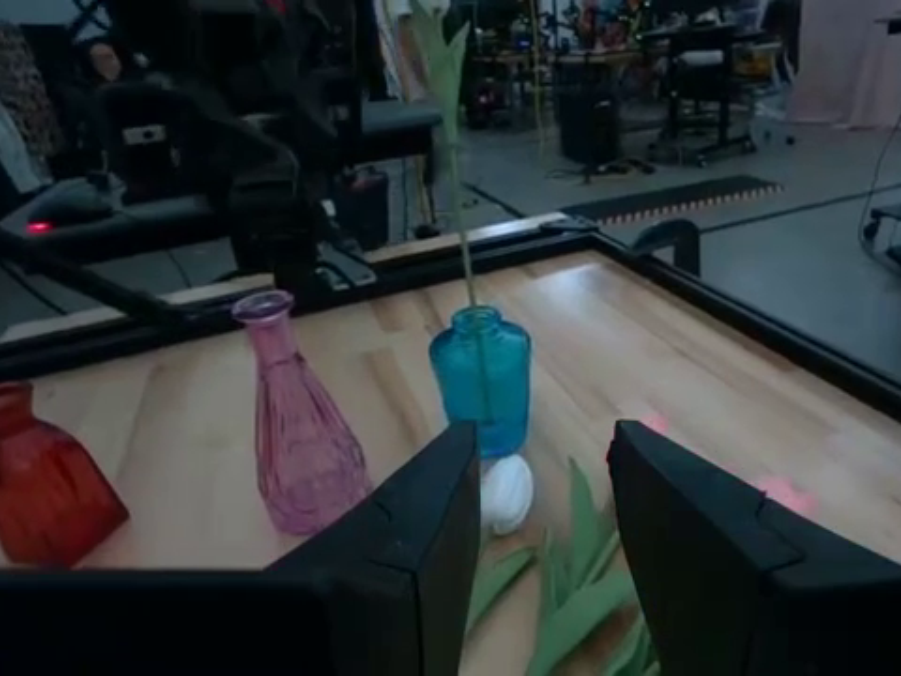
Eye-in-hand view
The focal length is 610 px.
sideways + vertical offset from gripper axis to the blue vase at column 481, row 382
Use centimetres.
It's 1.9 centimetres left and 10.7 centimetres down in the gripper's frame.

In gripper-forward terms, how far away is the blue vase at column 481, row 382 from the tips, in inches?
Approx. 10.3 inches.

